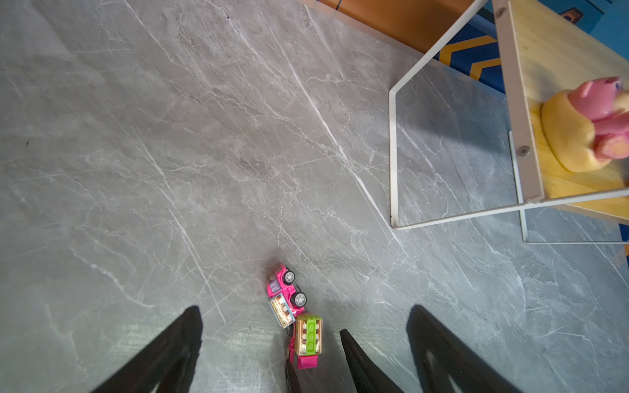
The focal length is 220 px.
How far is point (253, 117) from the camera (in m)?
0.269
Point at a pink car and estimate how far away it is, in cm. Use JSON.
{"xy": [287, 300], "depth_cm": 21.5}
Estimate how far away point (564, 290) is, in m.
0.397
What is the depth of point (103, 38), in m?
0.232
